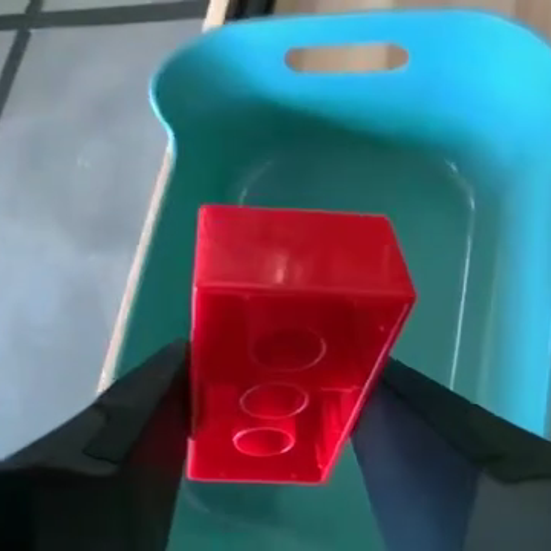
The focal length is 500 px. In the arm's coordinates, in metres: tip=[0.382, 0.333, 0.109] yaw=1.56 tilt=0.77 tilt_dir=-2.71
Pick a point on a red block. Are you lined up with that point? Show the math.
Red block: at (294, 345)
Spot straight below the gripper: (274, 366)
Error right in the image ≈ 0.013 m
Error up in the image ≈ -0.002 m
Image right, in the arm's axes = (cos(yaw), sin(yaw)) = (cos(1.56), sin(1.56)) = (0.011, 1.000)
Image up, in the arm's axes = (-sin(yaw), cos(yaw)) = (-1.000, 0.011)
Move = error right · image right + error up · image up = 0.013 · (0.011, 1.000) + (-0.002) · (-1.000, 0.011) = (0.002, 0.013) m
Target = tip + move = (0.382, 0.333) + (0.002, 0.013) = (0.384, 0.346) m
Distance to move = √(0.002² + 0.013²) = 0.013 m
Lined up (within 0.02 m)? 0.013 < 0.02, so yes
